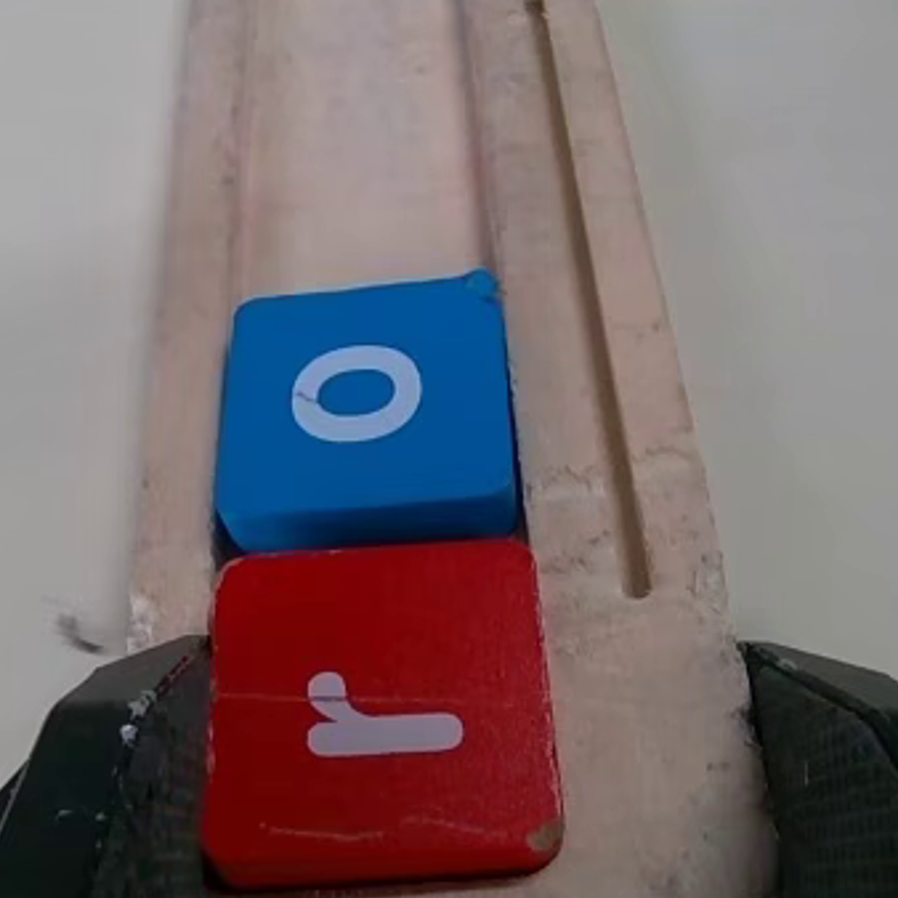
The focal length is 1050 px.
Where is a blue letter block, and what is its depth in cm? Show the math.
Location: (365, 421)
Endpoints: (223, 423), (509, 402)
Size in pixels = sqrt((509 - 223)**2 + (423 - 402)**2) = 287 px
Actual size ~ 3.2 cm
Distance from the camera = focal length * actual size / size in pixels = 1050 * 3.2 / 287 = 11.7 cm
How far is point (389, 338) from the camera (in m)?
0.120
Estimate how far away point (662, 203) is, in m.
0.123
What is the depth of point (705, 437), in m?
0.108
